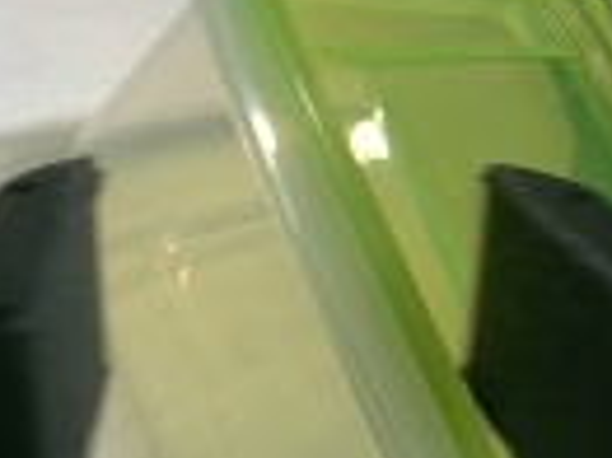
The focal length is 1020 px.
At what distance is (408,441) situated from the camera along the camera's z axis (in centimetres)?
9.8

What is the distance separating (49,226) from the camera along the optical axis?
96mm

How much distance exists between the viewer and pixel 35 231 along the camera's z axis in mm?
95

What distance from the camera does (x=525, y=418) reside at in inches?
3.97

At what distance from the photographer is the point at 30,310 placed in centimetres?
8.2

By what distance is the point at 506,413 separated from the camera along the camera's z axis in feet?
0.343

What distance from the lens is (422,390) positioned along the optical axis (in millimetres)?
97

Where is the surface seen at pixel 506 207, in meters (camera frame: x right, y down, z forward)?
(0.020, -0.002, 0.106)

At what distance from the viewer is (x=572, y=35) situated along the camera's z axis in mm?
232

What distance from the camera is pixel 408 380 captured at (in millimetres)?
97
